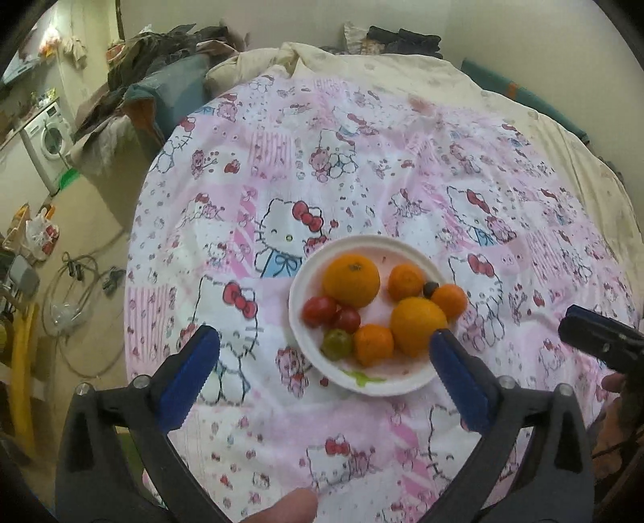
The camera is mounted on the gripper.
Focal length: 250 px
* **the green tomato span across (cm):** 3.1
* **the small dark fruit range from camera (cm):** 27.6
* **closest between the cloth and the white plate:** white plate
* **depth reading for the cream quilt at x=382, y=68 (cm):** 91.0
